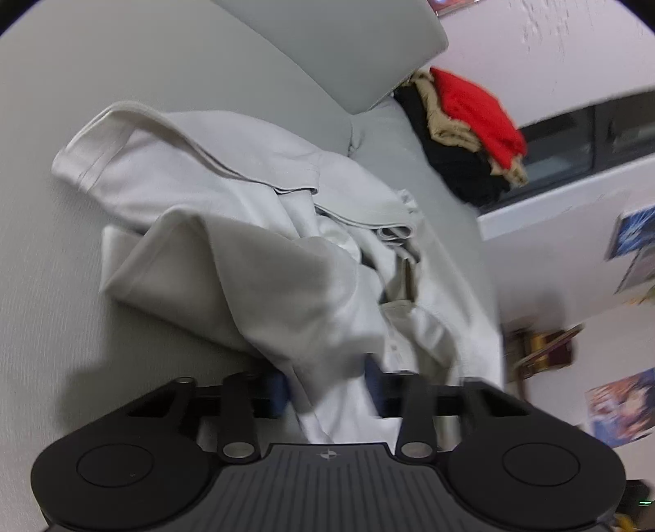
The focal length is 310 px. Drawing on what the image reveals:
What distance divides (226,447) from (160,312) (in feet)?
0.226

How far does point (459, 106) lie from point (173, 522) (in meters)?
0.534

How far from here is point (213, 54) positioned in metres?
0.196

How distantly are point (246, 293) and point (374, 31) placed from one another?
442 millimetres

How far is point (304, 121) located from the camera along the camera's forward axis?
293 mm

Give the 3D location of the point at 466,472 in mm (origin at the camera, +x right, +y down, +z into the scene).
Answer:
(28, 38, 50)

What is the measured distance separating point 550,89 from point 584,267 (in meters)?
1.369

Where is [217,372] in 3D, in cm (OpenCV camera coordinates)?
(-5.1, 3.6, 12.4)

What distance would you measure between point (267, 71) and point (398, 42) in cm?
23.7

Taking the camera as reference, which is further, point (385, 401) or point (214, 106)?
point (214, 106)

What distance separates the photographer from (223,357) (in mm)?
126

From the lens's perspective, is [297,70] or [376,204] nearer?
[376,204]

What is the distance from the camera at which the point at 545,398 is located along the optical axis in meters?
2.399

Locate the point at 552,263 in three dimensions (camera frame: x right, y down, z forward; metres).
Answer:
(1.178, -0.147, 1.304)

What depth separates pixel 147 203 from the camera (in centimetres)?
11.3

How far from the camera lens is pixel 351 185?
223 millimetres

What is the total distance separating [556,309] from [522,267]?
3.650 feet

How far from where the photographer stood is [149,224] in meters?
0.113

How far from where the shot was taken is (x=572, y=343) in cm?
233.7

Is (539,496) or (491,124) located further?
(491,124)

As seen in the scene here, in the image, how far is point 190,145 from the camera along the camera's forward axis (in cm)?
13.7

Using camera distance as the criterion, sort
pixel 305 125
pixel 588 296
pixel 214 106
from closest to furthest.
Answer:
pixel 214 106
pixel 305 125
pixel 588 296

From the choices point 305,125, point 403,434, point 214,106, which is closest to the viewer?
point 403,434
